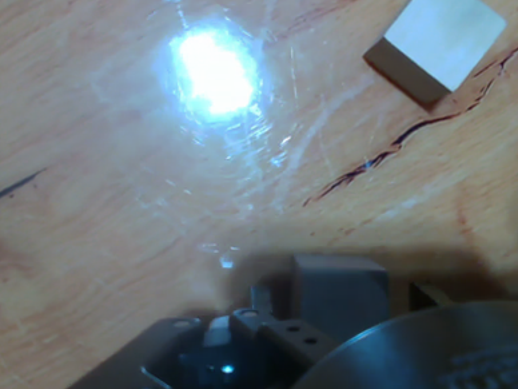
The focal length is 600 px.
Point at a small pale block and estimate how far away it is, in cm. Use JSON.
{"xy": [439, 36], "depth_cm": 19.9}
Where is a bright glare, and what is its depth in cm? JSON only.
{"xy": [218, 63], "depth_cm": 22.9}
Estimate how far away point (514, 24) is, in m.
0.230
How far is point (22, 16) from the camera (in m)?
0.229
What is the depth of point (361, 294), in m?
0.187
